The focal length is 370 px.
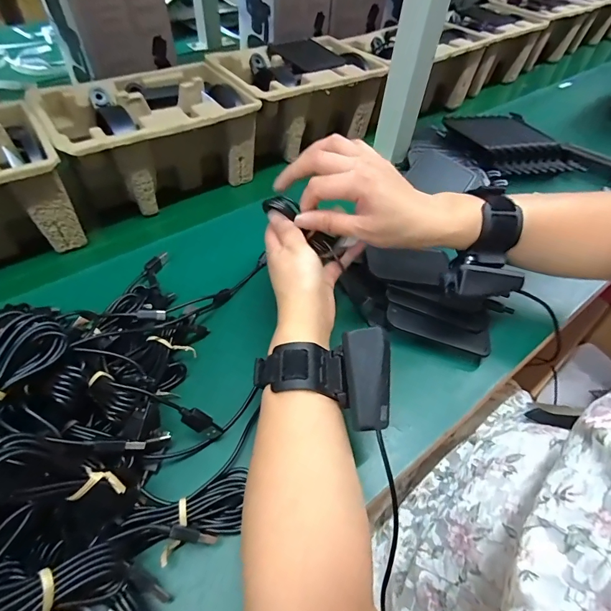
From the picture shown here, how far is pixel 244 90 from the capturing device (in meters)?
0.456

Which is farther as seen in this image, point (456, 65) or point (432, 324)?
point (456, 65)

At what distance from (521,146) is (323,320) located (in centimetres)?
42.8

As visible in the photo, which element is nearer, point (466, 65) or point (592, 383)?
point (466, 65)

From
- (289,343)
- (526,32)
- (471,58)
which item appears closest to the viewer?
(289,343)

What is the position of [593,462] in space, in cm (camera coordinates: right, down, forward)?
(16.5, 9.0, 21.1)

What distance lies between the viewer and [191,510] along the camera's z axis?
0.250 meters

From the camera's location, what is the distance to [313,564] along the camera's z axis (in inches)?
7.25

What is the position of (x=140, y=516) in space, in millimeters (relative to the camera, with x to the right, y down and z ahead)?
(-107, 137, 239)

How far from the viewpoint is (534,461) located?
0.303 metres

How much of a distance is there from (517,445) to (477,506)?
0.065 meters

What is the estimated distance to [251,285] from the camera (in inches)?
15.30

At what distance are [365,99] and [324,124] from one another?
0.072 meters

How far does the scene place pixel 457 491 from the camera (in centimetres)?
33.5

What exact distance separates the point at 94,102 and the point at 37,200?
0.152 m

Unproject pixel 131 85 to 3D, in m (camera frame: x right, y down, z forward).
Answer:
(-0.214, -0.271, 0.454)

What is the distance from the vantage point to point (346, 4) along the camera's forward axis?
755 millimetres

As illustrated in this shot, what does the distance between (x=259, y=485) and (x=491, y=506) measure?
0.654 feet

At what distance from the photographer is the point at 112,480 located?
0.211m

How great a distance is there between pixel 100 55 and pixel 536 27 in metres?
0.772

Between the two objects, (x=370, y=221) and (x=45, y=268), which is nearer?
(x=370, y=221)

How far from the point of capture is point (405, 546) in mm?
349

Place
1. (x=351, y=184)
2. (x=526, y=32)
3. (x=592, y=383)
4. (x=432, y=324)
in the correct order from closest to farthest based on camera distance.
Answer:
(x=351, y=184) < (x=432, y=324) < (x=526, y=32) < (x=592, y=383)
